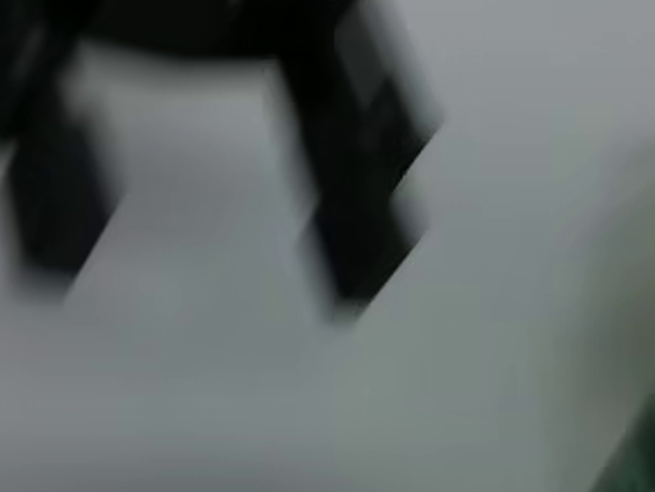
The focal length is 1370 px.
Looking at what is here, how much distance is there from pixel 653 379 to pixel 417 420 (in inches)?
3.62

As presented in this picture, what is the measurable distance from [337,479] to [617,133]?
23.3cm

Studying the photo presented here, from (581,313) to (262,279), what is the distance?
113 millimetres

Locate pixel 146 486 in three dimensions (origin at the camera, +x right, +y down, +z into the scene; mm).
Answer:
(-50, 66, 380)

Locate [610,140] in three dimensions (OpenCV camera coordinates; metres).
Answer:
(0.115, -0.043, 0.559)

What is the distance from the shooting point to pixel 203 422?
0.400 meters

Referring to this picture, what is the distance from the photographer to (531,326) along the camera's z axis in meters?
0.465

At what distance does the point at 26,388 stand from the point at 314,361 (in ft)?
0.288

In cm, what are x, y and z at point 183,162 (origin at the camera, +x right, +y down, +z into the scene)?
(-4.9, -2.8, 48.4)

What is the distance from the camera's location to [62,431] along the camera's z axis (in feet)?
1.269

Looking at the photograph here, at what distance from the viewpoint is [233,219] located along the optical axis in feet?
1.536

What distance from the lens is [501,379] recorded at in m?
0.442

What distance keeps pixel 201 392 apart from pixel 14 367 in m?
0.053

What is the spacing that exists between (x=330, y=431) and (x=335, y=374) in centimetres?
2.4

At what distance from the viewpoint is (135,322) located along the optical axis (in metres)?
0.424

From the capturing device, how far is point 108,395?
0.400 metres

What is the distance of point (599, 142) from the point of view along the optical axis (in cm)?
55.6

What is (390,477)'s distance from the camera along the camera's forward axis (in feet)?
1.316
